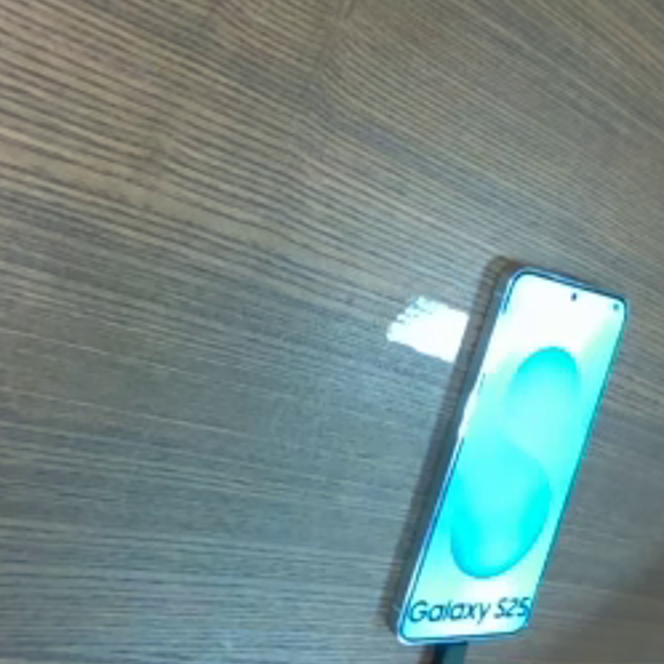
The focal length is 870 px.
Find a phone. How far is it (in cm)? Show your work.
Pixel: (556, 329)
Endpoints: (453, 640), (570, 280)
Apparent size = √((570 - 453)² + (640 - 280)²) = 379 px
True size ≈ 14.5 cm
Depth = focal length · true size / apparent size = 870 · 14.5 / 379 = 33.3 cm
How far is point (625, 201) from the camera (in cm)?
35.5
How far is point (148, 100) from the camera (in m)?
0.232
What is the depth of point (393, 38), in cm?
27.4
